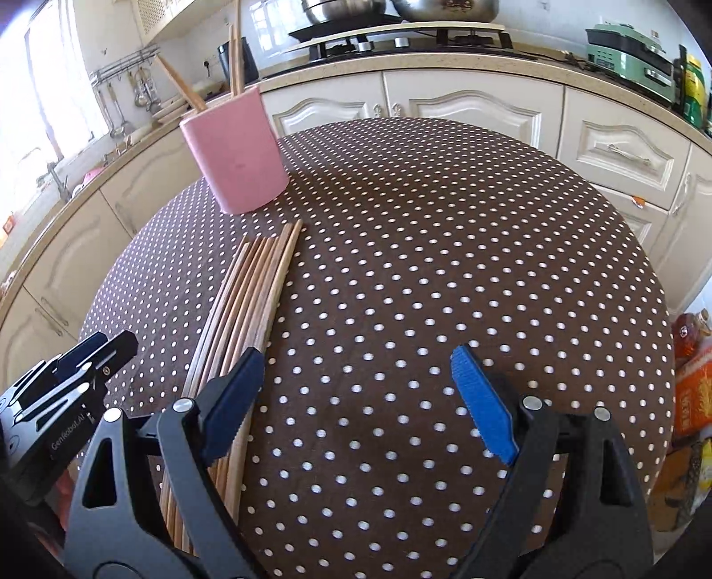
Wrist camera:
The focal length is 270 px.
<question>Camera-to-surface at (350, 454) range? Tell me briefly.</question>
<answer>The surface at (350, 454) sits 10.1cm from the camera.</answer>
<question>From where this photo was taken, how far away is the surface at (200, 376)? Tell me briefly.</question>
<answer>The camera is separated from the surface at (200, 376) by 13.5cm.</answer>
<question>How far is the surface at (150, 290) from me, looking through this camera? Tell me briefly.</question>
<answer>The surface at (150, 290) appears at a camera distance of 20.5cm.</answer>
